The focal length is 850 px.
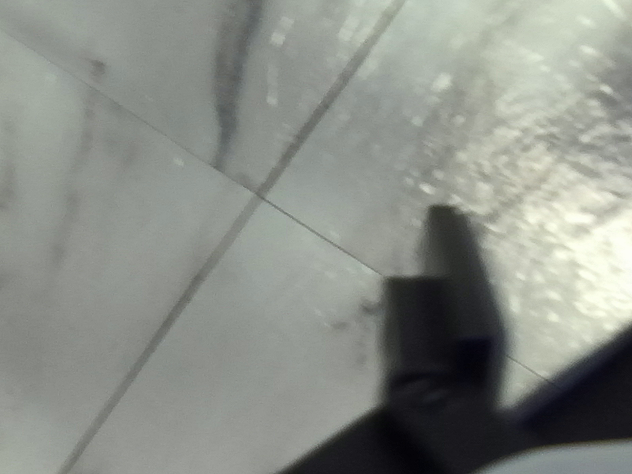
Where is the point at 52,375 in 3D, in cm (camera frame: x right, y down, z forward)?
(-8.2, 4.3, 26.3)

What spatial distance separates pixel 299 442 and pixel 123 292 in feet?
0.23

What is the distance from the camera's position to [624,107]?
7.16 inches

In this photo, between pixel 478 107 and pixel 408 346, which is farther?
pixel 478 107

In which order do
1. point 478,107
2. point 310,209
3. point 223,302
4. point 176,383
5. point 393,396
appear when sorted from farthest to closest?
point 176,383
point 223,302
point 310,209
point 478,107
point 393,396

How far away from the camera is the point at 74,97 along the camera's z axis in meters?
0.21

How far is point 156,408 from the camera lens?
0.26m

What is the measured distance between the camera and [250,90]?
0.20 metres

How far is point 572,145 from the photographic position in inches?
7.43

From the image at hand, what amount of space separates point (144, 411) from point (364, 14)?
144 millimetres

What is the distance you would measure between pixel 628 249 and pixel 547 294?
22 mm

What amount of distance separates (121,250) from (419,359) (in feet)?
0.44

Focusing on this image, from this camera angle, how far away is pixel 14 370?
265mm

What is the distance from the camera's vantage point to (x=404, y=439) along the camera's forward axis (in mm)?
102

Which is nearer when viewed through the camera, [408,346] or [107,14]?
[408,346]

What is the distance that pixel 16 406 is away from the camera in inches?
10.78

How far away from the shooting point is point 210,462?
0.27 meters

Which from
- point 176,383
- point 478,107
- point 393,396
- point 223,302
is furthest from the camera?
point 176,383

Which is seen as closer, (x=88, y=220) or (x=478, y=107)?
(x=478, y=107)

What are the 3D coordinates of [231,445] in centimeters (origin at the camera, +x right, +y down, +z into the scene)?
(-2.6, 6.5, 26.3)

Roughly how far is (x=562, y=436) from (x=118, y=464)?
14.3cm

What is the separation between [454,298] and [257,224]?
104mm

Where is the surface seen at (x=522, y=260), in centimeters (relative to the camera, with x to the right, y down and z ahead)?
(5.0, 0.6, 20.7)
